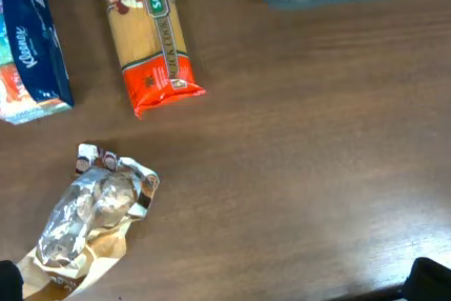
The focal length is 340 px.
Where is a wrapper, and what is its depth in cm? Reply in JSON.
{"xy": [104, 201], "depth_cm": 36.2}
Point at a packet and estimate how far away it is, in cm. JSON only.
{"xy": [25, 76], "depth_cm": 35.6}
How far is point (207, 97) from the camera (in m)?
0.434
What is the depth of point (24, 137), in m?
0.412
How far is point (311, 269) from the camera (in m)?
0.429
